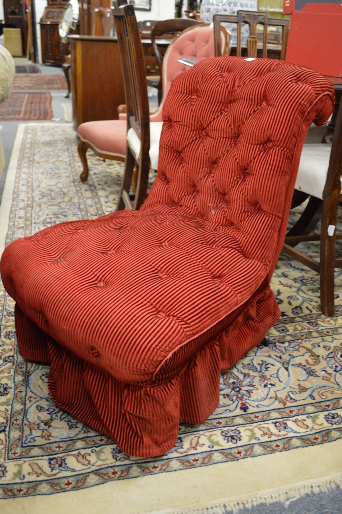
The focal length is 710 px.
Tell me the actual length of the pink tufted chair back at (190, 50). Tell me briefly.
About 1.9 ft, I think.
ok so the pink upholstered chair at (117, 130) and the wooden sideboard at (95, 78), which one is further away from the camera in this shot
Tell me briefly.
The more distant is the wooden sideboard.
